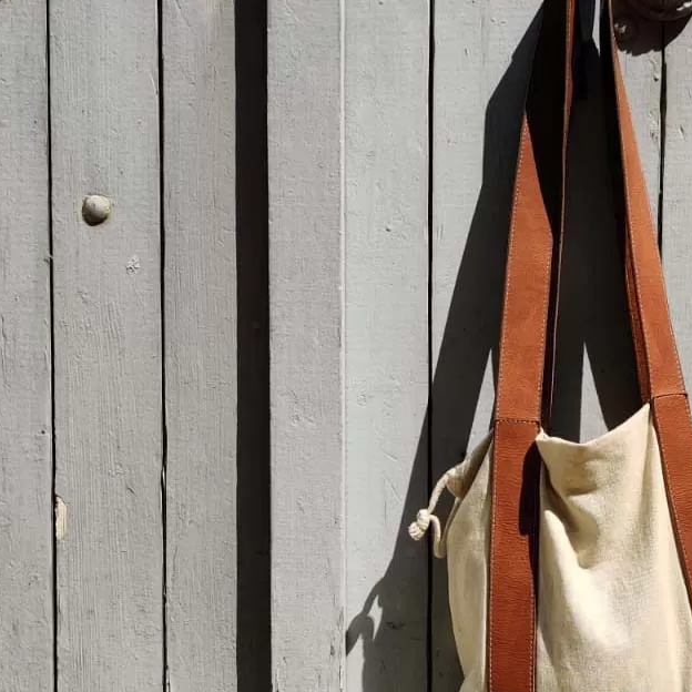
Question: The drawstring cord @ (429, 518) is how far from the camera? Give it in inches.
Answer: 53.7 in

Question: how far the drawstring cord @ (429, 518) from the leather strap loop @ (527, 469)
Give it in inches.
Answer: 3.8 in

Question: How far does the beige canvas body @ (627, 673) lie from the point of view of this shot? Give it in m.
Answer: 1.292 m

